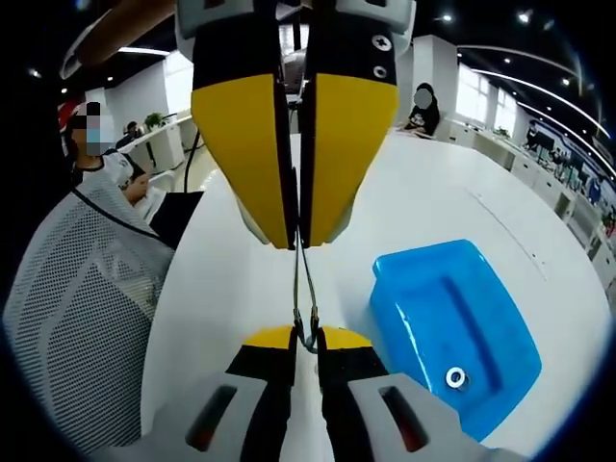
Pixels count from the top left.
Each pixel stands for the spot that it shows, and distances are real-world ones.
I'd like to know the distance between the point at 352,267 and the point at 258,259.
About 10.6cm, straight-line.
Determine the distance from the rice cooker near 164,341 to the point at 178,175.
I don't see a rice cooker.
